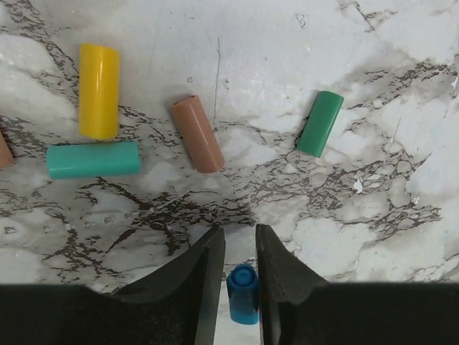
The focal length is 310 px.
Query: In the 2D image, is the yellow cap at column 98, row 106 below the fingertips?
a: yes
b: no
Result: b
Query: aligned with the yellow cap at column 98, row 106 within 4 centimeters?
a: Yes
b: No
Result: b
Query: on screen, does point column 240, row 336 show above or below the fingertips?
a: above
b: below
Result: b
